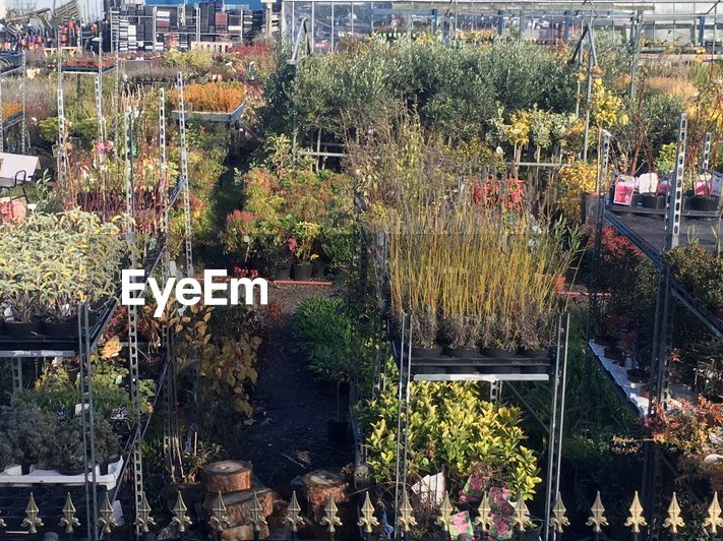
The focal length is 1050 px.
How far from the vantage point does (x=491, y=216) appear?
249 inches

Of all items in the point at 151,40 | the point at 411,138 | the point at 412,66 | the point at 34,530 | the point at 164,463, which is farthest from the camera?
the point at 151,40

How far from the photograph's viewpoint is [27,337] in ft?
17.0

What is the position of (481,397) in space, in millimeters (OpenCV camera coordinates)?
(799, 849, 7108)

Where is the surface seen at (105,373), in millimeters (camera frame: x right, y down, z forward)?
(-1607, 647, 6481)

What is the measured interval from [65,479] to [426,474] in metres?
1.85

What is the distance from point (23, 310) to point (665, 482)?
3.98 metres

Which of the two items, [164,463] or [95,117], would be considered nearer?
[164,463]

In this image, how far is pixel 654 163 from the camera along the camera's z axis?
46.6 ft

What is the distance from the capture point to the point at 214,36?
37003mm

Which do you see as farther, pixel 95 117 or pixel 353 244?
pixel 95 117

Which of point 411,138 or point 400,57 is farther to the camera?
point 400,57

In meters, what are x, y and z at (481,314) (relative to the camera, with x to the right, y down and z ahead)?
(0.56, 0.21, 4.96)

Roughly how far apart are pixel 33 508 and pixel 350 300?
5.40 metres

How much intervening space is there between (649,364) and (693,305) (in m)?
1.25

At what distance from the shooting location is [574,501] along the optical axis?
22.5 feet

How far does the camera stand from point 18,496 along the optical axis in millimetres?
5981

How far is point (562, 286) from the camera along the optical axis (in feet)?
19.6

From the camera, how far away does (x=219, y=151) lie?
17015mm

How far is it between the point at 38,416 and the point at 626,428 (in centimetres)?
397

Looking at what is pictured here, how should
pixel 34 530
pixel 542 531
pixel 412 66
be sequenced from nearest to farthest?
pixel 34 530
pixel 542 531
pixel 412 66

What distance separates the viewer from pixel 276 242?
12.5 metres

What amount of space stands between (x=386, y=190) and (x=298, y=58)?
32.6 ft
